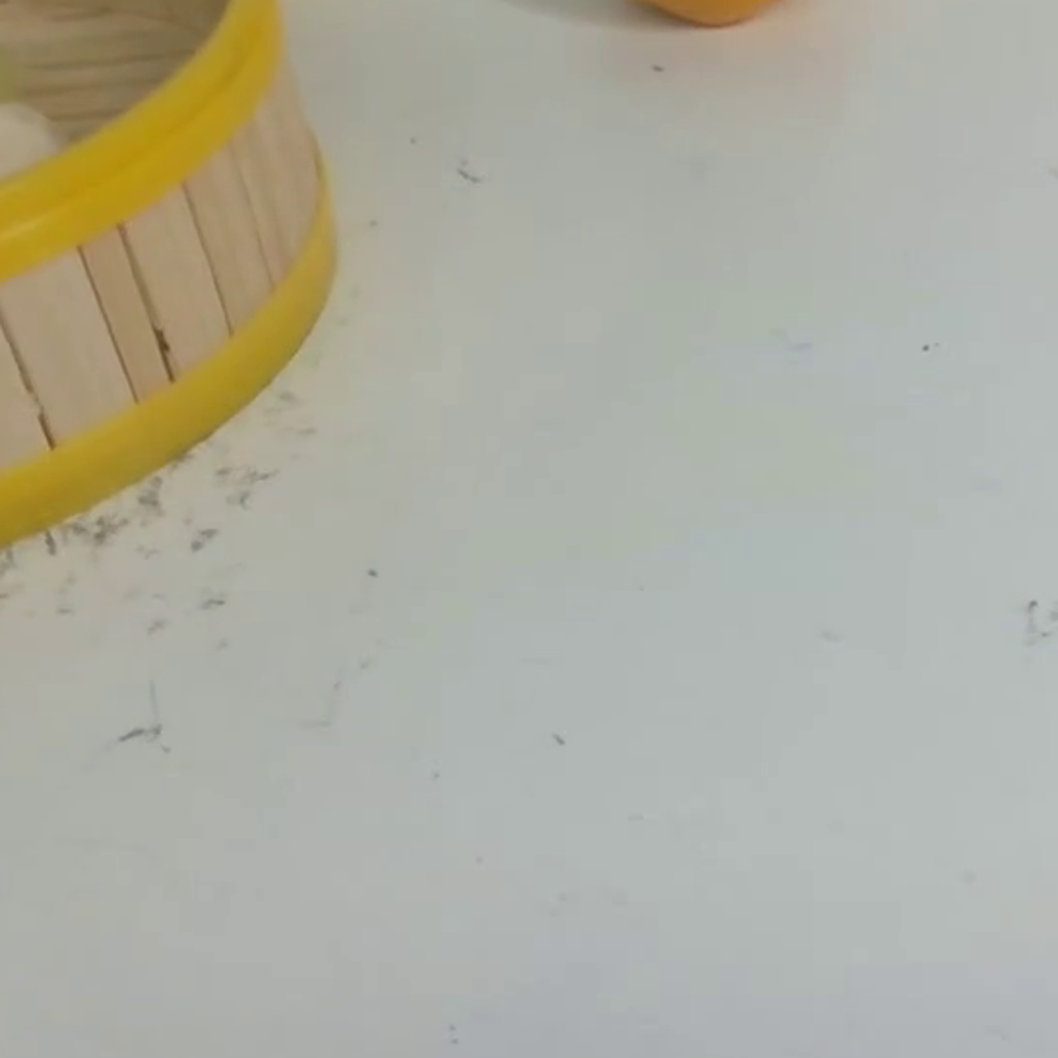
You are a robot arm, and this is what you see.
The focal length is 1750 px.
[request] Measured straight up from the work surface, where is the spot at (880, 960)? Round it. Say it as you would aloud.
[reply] zero centimetres
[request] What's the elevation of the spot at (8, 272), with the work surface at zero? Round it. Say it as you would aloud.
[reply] five centimetres
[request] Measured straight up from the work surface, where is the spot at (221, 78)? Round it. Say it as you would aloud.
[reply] seven centimetres
